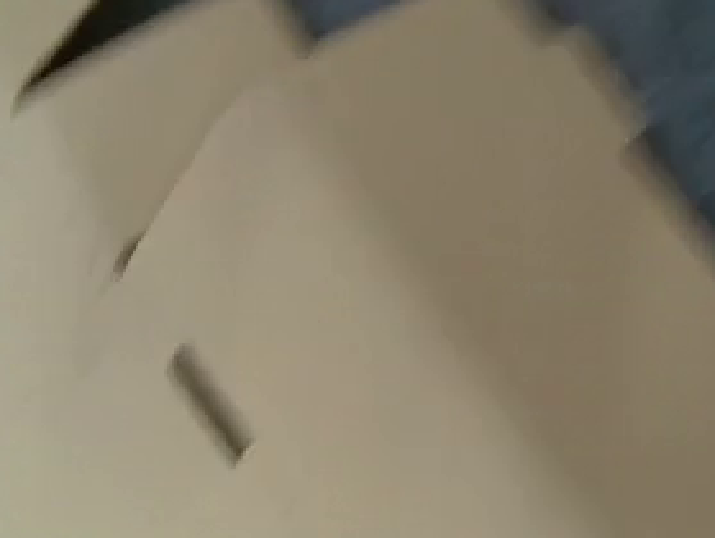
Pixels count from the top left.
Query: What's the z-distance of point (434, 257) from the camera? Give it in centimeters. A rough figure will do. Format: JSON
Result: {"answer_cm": 14}
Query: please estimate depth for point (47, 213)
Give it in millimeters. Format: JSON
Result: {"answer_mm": 189}
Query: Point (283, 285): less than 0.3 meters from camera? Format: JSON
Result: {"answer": true}
